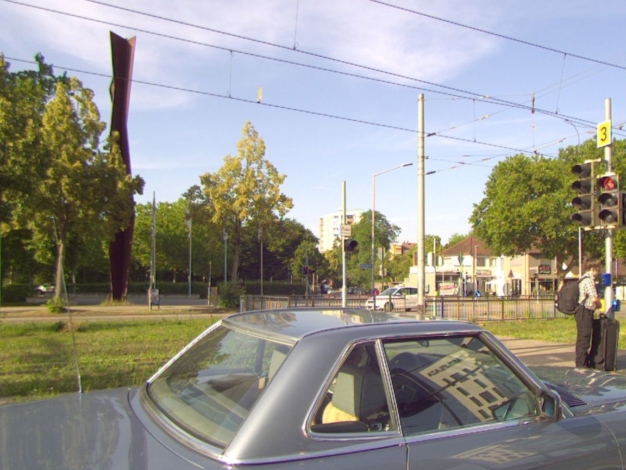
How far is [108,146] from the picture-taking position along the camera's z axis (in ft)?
89.5

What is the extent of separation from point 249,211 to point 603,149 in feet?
91.9

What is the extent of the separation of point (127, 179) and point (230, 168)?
6.62 meters

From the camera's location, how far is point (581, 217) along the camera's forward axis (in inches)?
359

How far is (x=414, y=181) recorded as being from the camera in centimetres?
2258

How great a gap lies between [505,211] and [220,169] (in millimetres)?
32964

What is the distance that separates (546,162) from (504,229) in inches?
298

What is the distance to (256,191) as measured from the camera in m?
33.8

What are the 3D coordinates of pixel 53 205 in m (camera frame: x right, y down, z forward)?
(-13.83, -1.48, 29.22)

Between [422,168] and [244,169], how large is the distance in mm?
13550

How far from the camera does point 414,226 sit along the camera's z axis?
884 inches

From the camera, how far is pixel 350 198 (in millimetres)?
17124

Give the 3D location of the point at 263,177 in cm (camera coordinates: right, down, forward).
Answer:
(-302, -337, 3371)

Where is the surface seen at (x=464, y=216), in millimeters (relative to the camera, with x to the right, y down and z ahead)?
(17283, -1926, 60435)

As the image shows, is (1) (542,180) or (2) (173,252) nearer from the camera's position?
(1) (542,180)

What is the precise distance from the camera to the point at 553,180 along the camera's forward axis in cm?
5324

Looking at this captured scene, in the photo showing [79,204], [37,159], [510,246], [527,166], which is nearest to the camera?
[37,159]

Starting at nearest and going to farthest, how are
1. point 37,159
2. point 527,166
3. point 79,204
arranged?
point 37,159
point 79,204
point 527,166

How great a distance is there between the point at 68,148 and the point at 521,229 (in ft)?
164

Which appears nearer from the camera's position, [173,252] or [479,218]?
[479,218]

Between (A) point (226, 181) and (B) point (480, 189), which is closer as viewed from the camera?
(A) point (226, 181)

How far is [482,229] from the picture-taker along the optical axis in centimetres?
5987

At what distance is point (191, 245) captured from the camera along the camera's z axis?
203 ft
